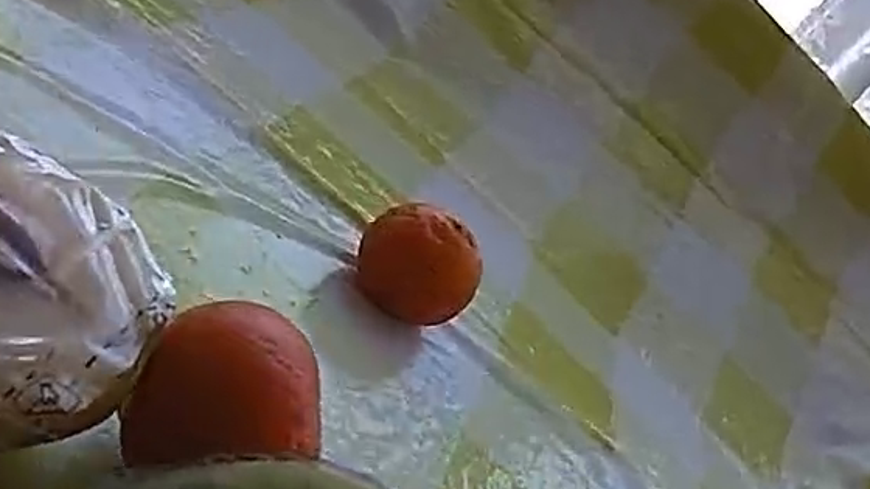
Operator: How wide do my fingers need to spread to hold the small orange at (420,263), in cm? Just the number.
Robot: 3.8
